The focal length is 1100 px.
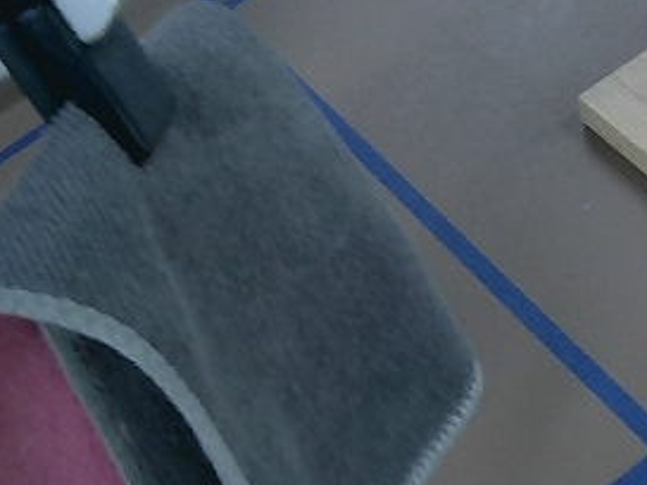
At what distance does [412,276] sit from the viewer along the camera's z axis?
1.071 ft

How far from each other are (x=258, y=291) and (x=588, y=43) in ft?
1.138

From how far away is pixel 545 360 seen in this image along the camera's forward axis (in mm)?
467

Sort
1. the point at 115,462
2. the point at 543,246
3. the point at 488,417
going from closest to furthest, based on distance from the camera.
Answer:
the point at 115,462, the point at 488,417, the point at 543,246

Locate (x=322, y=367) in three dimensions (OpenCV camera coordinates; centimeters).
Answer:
(0.0, 3.3, 29.2)

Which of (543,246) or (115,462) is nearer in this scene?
(115,462)

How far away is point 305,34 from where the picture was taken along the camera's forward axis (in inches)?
25.70

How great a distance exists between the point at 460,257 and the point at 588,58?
0.135m

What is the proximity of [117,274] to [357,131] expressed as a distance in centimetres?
34.7

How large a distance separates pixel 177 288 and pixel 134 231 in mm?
17

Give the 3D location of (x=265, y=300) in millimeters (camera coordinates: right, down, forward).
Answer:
(-15, 15, 286)

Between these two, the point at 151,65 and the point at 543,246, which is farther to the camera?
the point at 543,246

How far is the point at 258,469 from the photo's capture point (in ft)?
0.852

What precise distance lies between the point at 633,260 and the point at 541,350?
2.35 inches

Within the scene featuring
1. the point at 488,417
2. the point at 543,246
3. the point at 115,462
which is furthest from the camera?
the point at 543,246

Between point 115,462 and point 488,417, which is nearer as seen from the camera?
point 115,462

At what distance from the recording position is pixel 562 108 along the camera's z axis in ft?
1.815

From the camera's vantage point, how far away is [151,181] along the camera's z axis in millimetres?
276

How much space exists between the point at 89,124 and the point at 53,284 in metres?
0.048

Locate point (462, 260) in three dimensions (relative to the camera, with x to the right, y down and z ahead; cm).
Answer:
(6.5, 0.8, 51.4)

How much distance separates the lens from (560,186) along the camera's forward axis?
522 mm

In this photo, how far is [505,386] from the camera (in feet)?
1.528

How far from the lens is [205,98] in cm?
30.0
